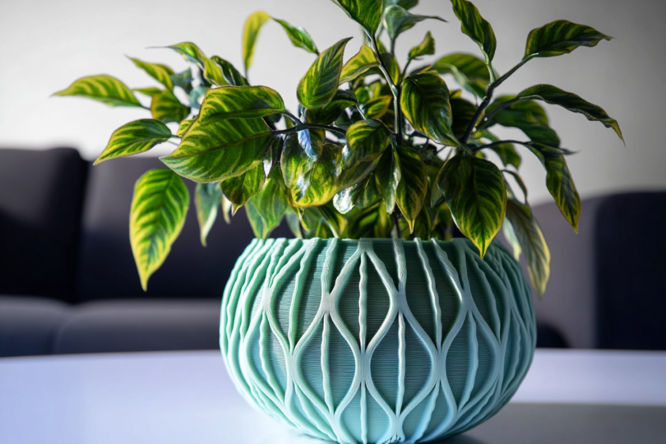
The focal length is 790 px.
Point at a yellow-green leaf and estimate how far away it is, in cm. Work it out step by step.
Position in the image: (156, 218)
Opposite edges: (144, 290), (166, 169)
Span in pixels = √((166 − 144)² + (290 − 169)²) = 123 px
Actual span ≈ 8.0 cm
Depth = focal length × actual span ÷ span in pixels = 790 × 8.0 ÷ 123 = 51.4 cm
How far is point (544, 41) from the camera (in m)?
0.48
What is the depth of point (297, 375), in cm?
46.1
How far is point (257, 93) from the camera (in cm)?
45.6
